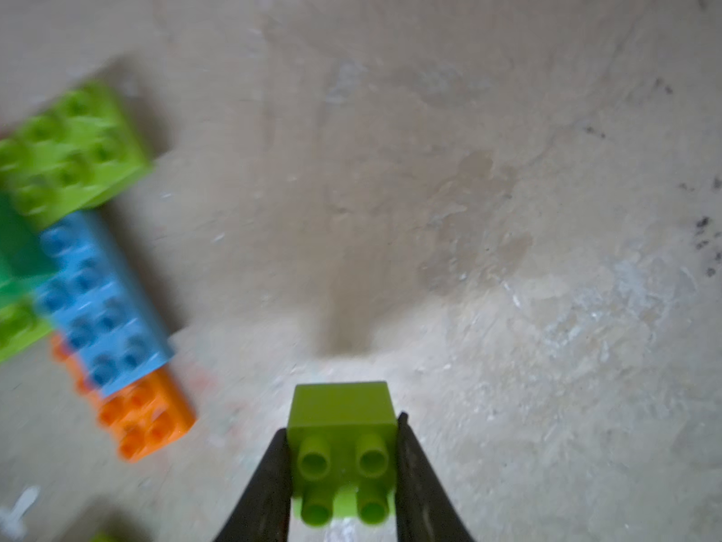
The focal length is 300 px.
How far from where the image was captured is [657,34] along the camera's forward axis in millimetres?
127

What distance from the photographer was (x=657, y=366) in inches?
5.87

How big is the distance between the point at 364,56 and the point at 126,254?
129mm

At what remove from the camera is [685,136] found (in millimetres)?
134

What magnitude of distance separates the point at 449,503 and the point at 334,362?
0.258 ft

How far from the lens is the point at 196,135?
123 mm

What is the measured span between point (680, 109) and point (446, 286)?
11.3cm

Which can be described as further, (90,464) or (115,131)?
(90,464)

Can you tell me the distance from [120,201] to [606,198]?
0.208 m

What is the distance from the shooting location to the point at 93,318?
4.44 inches

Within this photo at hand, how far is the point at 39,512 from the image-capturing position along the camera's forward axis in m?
0.145

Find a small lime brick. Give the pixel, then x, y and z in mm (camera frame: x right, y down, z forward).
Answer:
(341,403), at (-6, 38, 95)

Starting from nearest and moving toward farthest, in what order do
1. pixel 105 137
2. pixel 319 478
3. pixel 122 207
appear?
pixel 319 478, pixel 105 137, pixel 122 207

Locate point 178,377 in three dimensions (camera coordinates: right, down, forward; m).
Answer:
(-0.087, 0.047, 0.138)

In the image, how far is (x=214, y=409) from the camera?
0.141 meters

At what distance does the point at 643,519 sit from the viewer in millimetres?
162

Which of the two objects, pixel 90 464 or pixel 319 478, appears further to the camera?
pixel 90 464

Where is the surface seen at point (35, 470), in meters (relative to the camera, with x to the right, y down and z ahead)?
(-0.165, 0.094, 0.141)
